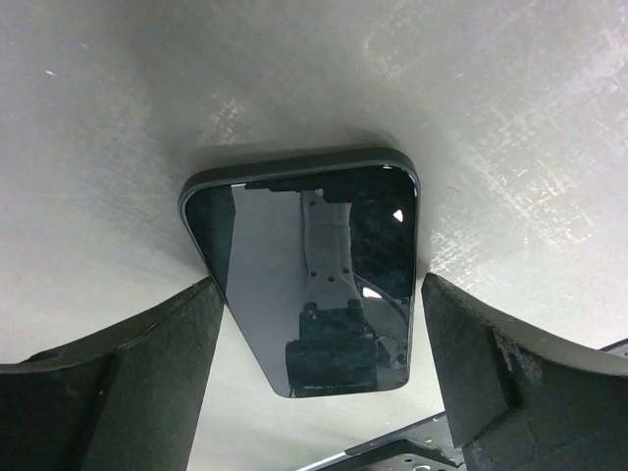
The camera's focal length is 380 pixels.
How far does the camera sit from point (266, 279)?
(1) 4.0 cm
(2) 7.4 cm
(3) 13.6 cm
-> 3
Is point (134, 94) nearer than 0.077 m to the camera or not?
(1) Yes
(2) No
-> 2
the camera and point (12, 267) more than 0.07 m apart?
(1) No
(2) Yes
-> 2
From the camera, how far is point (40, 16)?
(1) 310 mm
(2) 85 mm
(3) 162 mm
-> 2
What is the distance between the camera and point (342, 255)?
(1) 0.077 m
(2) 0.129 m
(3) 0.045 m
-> 2
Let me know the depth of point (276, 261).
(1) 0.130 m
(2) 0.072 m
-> 1
